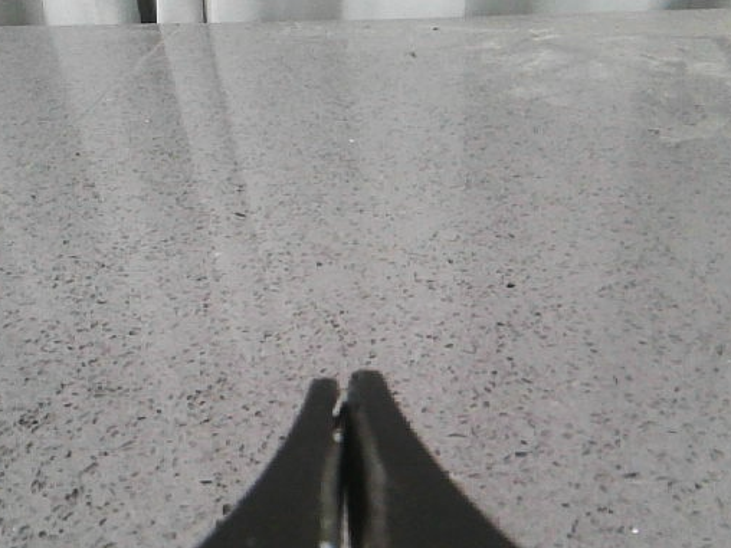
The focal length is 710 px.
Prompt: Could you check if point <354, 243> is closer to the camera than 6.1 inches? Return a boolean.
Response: false

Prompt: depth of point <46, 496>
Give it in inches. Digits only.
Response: 7.5

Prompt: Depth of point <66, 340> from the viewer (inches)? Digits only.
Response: 9.7

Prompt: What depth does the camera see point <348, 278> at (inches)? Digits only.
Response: 10.8

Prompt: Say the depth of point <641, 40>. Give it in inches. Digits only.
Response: 21.0

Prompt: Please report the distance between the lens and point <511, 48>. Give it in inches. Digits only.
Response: 20.9

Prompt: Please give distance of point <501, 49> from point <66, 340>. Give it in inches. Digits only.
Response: 15.6

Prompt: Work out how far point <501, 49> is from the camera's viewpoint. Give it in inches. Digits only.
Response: 20.7

